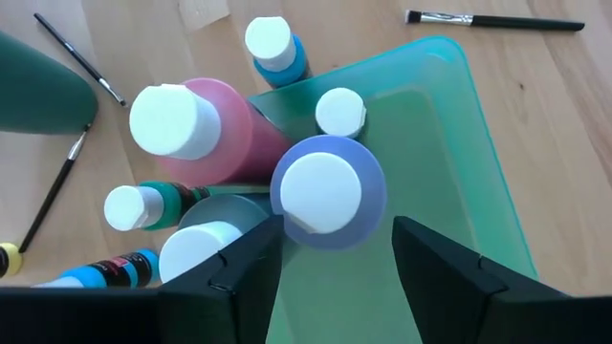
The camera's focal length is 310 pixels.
Q1. What planar move lines the claw up with the purple bottle near [328, 190], no forward motion?
A1. 0.4 cm left, 1.6 cm up

